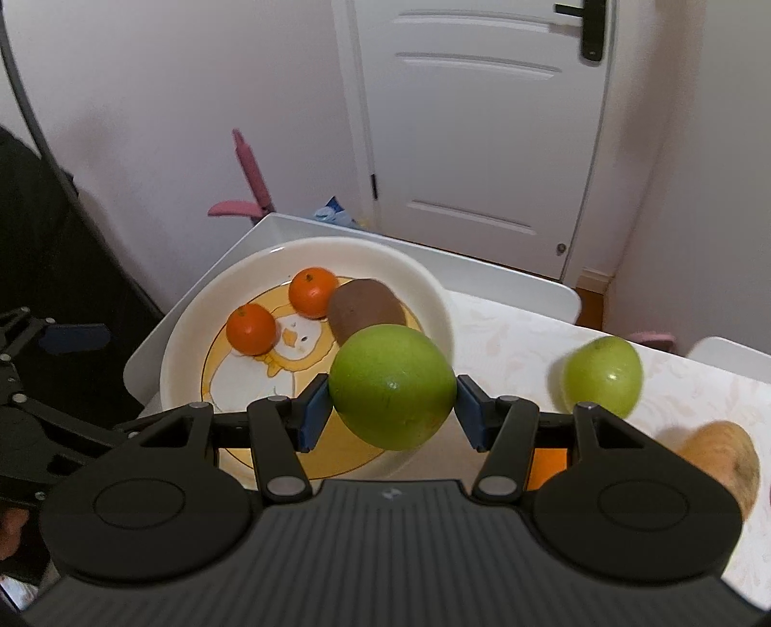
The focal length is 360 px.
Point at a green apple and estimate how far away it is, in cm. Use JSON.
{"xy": [393, 386], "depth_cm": 11.4}
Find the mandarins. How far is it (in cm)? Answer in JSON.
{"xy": [251, 329], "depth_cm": 21.7}
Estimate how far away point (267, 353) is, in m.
0.235
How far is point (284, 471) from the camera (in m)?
0.062
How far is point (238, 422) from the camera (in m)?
0.088
